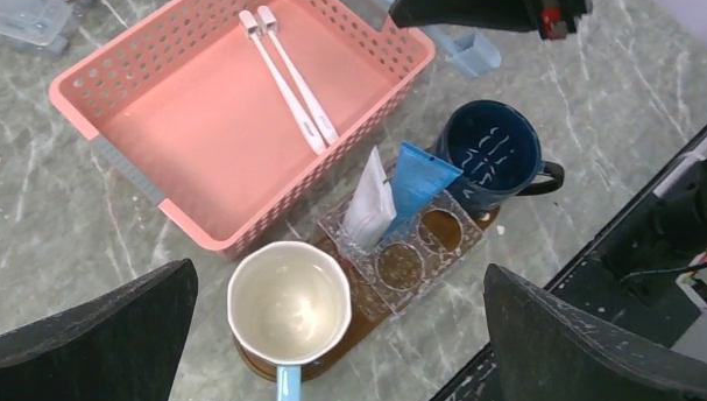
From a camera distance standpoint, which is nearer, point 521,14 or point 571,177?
point 521,14

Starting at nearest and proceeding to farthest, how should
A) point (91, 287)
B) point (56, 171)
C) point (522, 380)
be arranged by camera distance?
1. point (522, 380)
2. point (91, 287)
3. point (56, 171)

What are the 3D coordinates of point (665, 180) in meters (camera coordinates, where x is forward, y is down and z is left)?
(0.585, -0.024, -0.368)

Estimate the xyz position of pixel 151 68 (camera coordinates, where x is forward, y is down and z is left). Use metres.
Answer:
(0.503, -0.131, 0.200)

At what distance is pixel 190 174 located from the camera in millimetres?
497

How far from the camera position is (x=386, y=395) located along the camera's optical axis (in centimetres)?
45.2

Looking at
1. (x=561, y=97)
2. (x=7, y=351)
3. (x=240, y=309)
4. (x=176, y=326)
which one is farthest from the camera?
(x=561, y=97)

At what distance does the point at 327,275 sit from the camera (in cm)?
35.6

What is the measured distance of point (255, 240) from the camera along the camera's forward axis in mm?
484

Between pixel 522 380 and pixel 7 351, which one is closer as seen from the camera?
pixel 7 351

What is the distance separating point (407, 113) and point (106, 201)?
12.68 inches

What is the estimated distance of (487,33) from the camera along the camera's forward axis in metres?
0.626

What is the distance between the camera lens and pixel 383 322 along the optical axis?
18.74 inches

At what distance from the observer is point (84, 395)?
0.295 feet

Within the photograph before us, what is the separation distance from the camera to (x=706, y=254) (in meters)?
0.545

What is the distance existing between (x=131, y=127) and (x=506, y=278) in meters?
0.469

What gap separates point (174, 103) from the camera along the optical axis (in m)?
0.522

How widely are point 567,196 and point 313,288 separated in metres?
0.334

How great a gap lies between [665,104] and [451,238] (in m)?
0.416

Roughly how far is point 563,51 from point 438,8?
0.448 meters

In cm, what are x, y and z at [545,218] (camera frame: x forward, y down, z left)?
(54.4, 2.0, -20.9)

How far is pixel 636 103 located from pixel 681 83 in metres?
0.083

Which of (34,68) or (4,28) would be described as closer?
(4,28)
